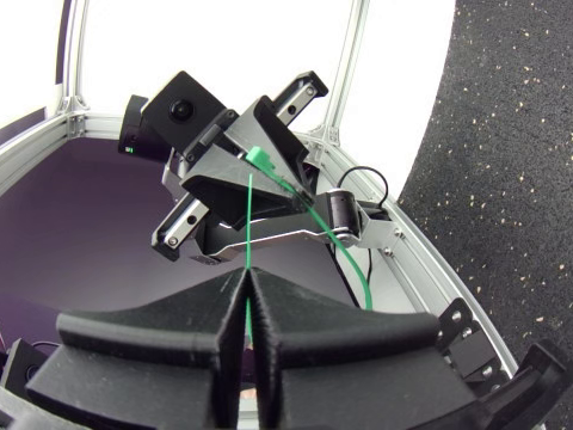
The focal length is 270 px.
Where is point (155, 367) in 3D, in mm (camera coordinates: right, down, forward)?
(-20, 24, 34)

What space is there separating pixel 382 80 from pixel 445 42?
0.204 metres

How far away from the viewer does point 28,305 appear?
2.807 feet

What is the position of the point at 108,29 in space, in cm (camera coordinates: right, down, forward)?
(-45.2, -49.0, 47.0)

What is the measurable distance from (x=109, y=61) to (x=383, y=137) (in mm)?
718

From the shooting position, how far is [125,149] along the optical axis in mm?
212

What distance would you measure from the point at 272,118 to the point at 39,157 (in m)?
0.628

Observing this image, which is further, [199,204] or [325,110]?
[325,110]

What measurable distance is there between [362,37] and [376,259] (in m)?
0.565

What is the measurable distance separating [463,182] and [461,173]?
13 mm

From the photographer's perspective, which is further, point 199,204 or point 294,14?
point 294,14

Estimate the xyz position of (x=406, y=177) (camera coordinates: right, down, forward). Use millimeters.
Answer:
(223, -66, 465)

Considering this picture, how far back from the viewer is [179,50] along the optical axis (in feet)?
1.863

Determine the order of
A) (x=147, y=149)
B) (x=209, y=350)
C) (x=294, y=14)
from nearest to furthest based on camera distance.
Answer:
(x=209, y=350) < (x=147, y=149) < (x=294, y=14)

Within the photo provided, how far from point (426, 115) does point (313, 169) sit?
48.3 cm

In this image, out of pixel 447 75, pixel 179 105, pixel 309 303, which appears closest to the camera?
pixel 309 303

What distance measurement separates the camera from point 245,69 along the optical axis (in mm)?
639

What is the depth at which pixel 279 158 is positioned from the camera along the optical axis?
0.114 m

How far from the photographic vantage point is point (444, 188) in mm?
363

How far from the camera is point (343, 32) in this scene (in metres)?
0.621

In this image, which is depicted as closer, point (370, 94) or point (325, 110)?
point (370, 94)

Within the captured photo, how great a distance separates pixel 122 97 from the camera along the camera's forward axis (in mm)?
593

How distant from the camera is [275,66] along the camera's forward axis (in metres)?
0.649
